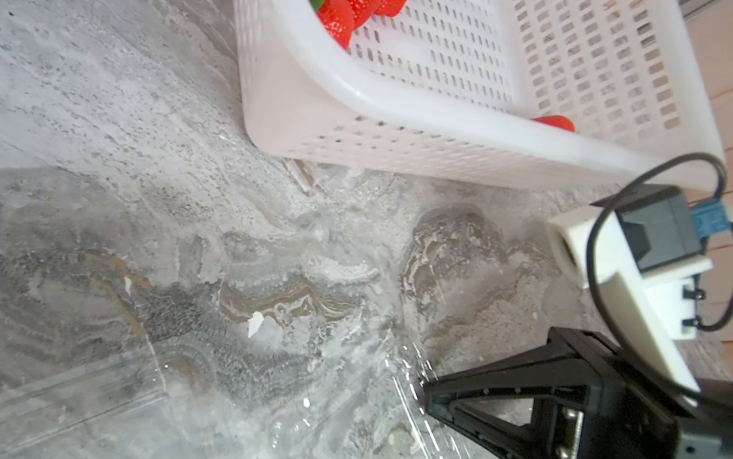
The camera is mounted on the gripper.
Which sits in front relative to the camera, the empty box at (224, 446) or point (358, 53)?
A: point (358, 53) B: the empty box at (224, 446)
B
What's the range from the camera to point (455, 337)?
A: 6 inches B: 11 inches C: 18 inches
B
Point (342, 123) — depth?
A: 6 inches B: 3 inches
A
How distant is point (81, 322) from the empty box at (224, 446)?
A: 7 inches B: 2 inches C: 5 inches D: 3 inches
D
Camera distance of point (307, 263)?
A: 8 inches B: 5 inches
A
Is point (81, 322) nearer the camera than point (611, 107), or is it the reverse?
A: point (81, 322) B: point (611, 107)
A
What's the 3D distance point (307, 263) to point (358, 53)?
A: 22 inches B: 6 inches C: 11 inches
B
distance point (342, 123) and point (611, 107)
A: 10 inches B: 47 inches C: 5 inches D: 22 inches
A
